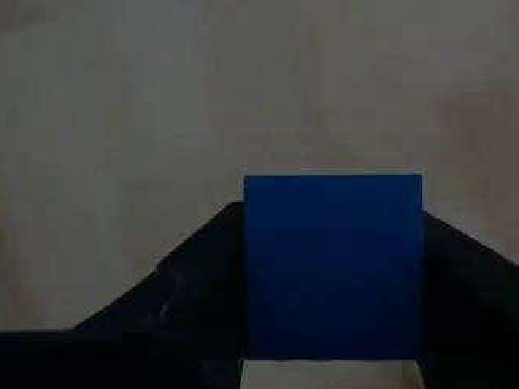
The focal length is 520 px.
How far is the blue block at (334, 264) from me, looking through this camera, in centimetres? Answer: Close to 8.7 centimetres.
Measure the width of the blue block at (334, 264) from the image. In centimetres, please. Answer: Around 2.9 centimetres, I'd say.
